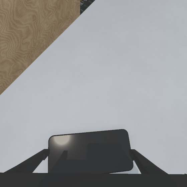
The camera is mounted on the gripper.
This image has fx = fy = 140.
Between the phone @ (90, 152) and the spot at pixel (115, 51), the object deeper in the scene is the spot at pixel (115, 51).
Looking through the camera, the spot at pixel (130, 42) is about 13.6 in away.
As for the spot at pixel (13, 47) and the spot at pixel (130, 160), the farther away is the spot at pixel (13, 47).
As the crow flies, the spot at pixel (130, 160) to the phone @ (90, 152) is 2.8 in.
